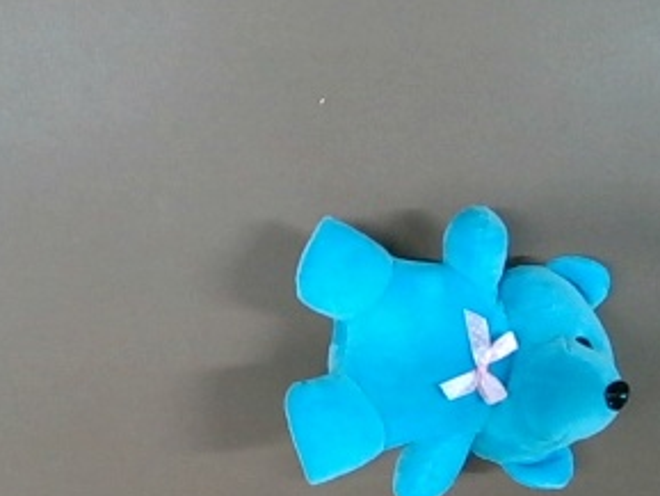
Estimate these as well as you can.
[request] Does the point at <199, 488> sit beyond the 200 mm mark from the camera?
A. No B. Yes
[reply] B.
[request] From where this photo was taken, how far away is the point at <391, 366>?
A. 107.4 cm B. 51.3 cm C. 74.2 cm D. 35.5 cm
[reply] B.
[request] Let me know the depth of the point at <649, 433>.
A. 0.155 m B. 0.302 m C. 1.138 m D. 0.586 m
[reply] D.
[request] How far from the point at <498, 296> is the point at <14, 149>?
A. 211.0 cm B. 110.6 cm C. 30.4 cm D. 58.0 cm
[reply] C.
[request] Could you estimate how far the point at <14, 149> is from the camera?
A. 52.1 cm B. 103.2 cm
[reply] A.
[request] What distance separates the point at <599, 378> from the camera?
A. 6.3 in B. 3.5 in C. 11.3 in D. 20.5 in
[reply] D.
